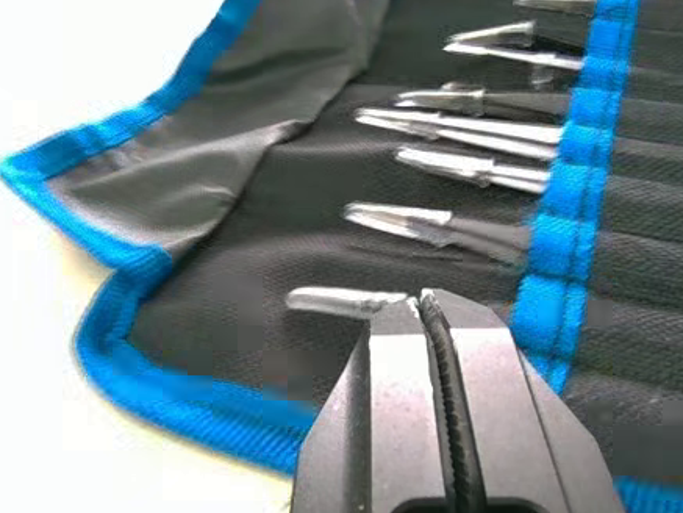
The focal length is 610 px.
- Looking at this photo, what's the depth of point 183,440 (cm)? Number only.
= 11.3
- Depth estimate for point 144,308, please. I need it in cm. Number only.
= 13.5
- Determine whether the tweezers at 347,301 is positioned at a distance of less than 7.5 cm from the camera. (yes/no)
= No.
- Identify whichever of point 418,160 and point 627,276 lies farther from the camera.
= point 418,160
- Guess how far point 615,355 is from the lens. I need it in cm. Number only.
= 10.4
